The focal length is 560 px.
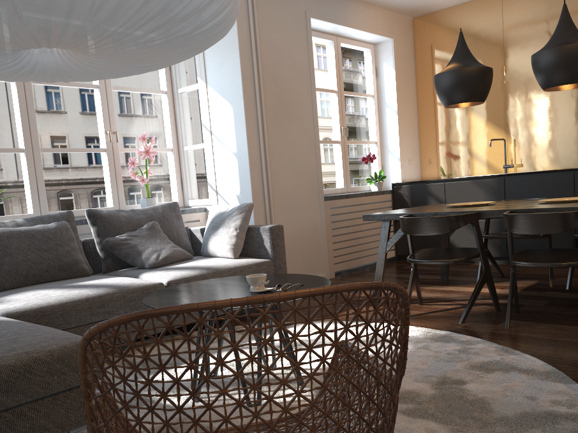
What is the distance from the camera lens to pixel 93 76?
244 cm

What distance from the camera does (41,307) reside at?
114 inches

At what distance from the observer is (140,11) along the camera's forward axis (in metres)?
1.82

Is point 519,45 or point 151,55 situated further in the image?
point 519,45

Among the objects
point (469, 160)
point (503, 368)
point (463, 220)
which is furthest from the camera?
point (469, 160)

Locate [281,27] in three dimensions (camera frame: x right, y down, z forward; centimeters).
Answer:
(-7, -168, 514)

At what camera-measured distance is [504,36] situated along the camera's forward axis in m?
6.10

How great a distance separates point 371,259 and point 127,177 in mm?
48674

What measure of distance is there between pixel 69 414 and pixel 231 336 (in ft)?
2.28

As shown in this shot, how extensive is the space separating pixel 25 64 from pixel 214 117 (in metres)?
2.86

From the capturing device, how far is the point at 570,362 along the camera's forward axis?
101 inches

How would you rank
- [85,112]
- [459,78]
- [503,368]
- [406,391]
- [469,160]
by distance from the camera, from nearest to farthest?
[406,391]
[503,368]
[459,78]
[469,160]
[85,112]

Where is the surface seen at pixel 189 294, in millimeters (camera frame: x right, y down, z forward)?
(-447, 350, 2509)

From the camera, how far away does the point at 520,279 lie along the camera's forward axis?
4724 millimetres

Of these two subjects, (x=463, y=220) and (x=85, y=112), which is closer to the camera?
(x=463, y=220)

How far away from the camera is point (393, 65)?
21.3 ft

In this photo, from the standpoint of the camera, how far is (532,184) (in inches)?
210

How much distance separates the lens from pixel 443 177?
6.69 meters

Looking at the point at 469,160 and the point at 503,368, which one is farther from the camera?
the point at 469,160

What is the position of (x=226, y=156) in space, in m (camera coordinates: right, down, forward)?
(-0.55, -0.52, 4.99)

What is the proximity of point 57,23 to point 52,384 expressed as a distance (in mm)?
1191

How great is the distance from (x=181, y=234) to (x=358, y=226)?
82.4 inches

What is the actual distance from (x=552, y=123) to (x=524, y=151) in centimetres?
38
